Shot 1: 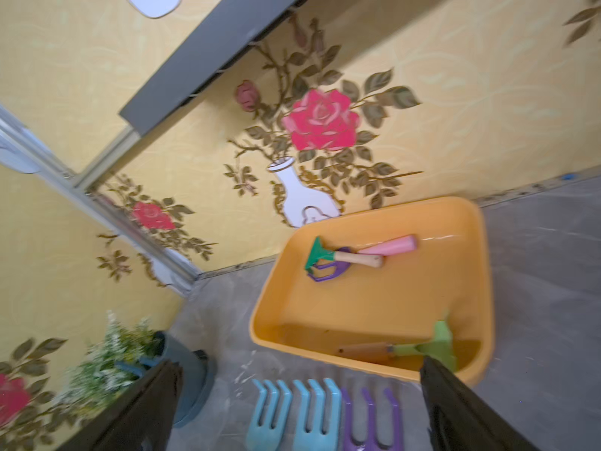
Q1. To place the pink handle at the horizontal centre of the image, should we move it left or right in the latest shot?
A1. left

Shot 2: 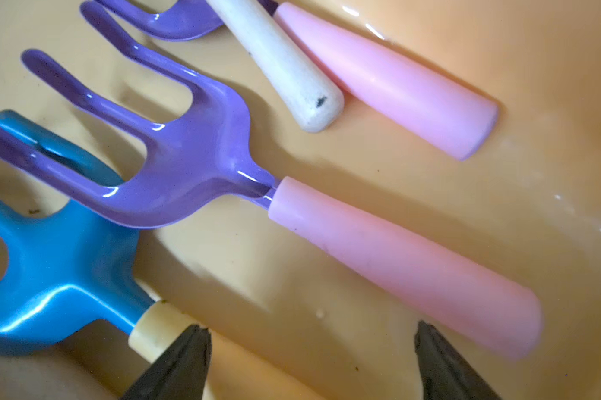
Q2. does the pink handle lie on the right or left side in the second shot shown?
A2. right

